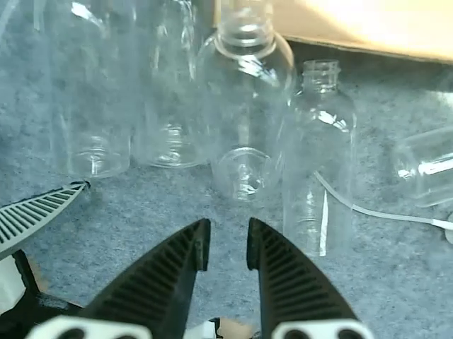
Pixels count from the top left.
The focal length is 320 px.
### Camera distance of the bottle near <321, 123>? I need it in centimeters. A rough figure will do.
Somewhere near 20cm.

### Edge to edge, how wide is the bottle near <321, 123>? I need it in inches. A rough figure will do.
Roughly 2in.

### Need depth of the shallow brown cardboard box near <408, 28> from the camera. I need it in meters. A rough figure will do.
Close to 0.17m.

